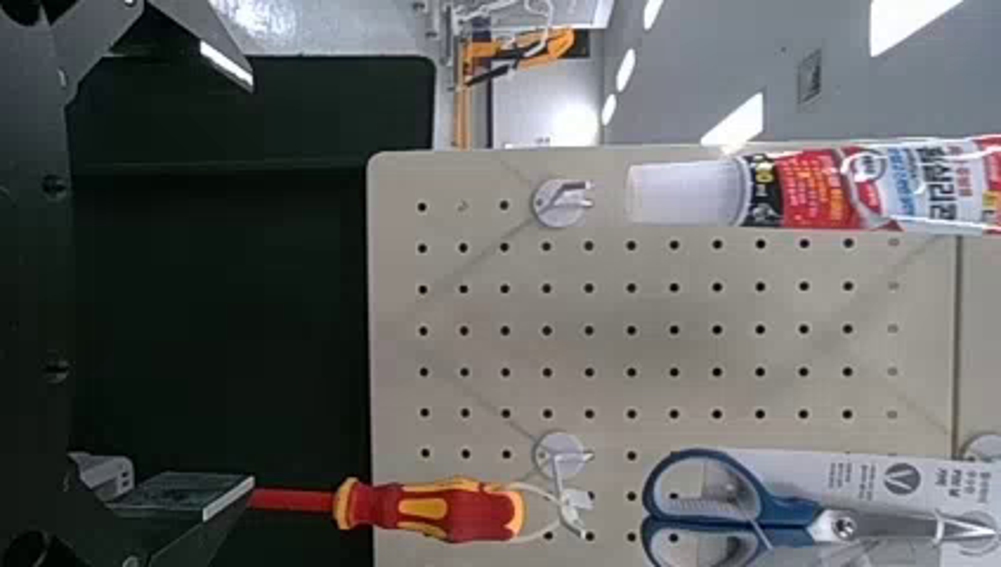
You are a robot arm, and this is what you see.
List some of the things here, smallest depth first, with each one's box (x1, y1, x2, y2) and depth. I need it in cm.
- white pegboard hook: [531, 180, 593, 229], 35.4 cm
- white pegboard hook: [536, 432, 595, 539], 35.5 cm
- beige pegboard: [368, 146, 956, 567], 36.0 cm

